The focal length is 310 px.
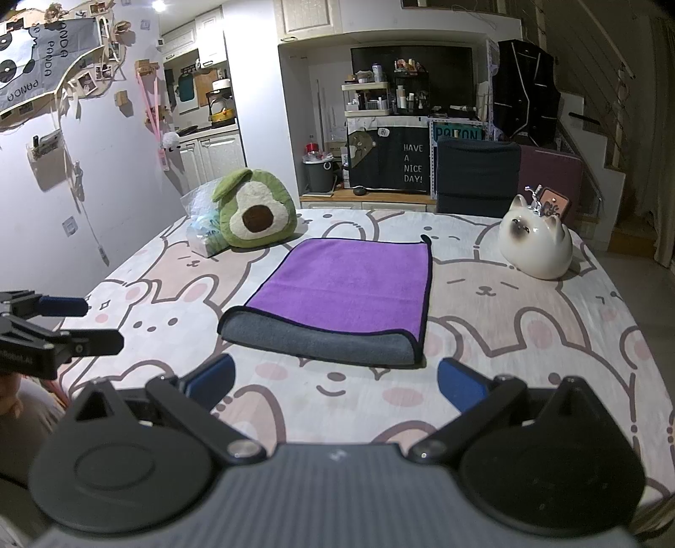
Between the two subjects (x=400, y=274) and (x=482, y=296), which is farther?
(x=400, y=274)

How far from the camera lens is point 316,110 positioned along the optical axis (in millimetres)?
2362

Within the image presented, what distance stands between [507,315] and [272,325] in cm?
35.9

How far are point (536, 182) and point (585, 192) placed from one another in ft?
1.944

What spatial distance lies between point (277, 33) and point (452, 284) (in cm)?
218.6

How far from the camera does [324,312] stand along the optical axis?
487mm

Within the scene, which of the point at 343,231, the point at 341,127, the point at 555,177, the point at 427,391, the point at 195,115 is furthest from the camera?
the point at 195,115

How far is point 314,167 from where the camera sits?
230.3 cm

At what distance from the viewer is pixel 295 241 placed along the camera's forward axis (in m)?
0.706

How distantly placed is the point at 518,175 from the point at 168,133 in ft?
5.048

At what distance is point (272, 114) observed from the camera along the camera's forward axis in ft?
6.735

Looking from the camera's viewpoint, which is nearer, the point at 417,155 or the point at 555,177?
the point at 555,177

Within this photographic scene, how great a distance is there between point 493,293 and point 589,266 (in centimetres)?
28.4

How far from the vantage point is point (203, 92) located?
2448 mm

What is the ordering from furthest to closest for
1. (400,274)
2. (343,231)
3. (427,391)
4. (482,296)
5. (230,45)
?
(230,45), (343,231), (400,274), (482,296), (427,391)

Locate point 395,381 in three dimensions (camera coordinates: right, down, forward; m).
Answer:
(0.072, 0.118, 0.371)

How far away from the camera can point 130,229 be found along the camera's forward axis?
3.414 ft

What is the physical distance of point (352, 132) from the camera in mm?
2115

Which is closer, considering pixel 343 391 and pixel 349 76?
pixel 343 391

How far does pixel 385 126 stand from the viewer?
6.582 feet

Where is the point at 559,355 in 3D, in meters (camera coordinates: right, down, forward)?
(0.315, 0.098, 0.356)

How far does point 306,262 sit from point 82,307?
1.412 feet

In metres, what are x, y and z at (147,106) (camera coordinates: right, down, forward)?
(-0.786, -0.745, 0.963)
